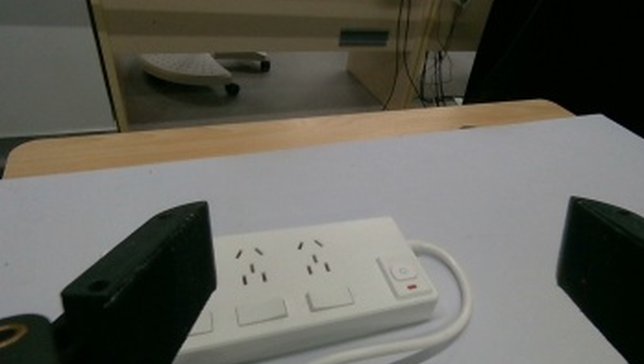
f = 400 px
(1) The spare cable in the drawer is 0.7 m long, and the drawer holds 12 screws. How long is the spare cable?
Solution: 0.7 m
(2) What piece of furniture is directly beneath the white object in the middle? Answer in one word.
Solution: Table
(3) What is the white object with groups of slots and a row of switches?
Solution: A power strip
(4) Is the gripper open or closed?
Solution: Open
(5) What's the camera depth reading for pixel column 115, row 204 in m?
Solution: 0.339
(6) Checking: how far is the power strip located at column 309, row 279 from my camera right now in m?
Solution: 0.268
